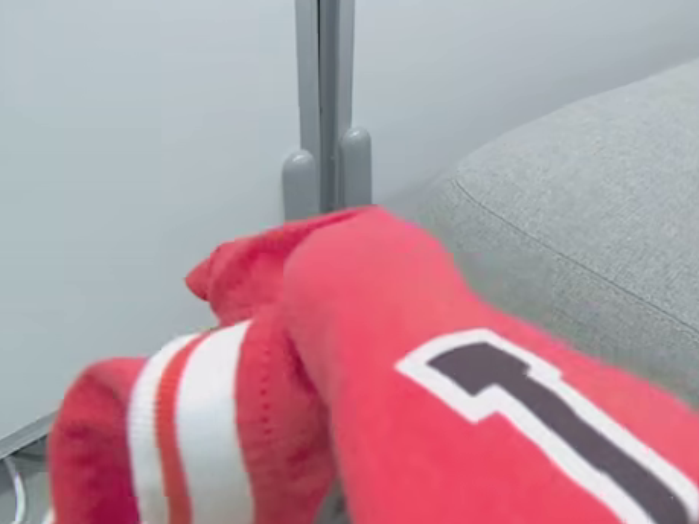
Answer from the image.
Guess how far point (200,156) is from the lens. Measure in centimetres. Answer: 68.9 cm
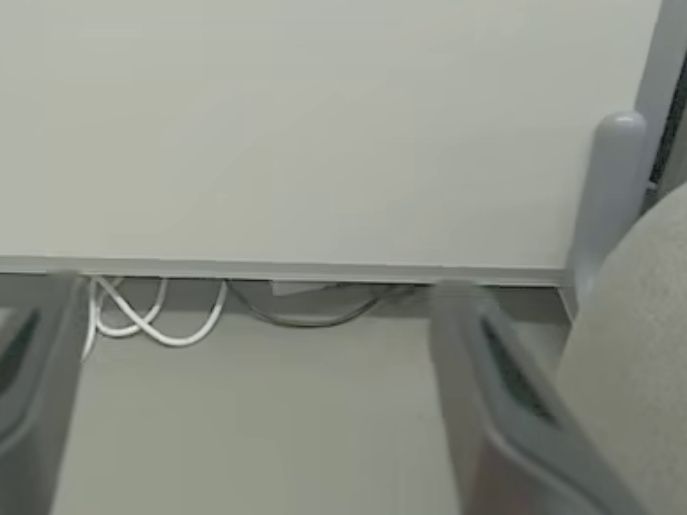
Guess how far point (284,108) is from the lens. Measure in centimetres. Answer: 70.0 cm
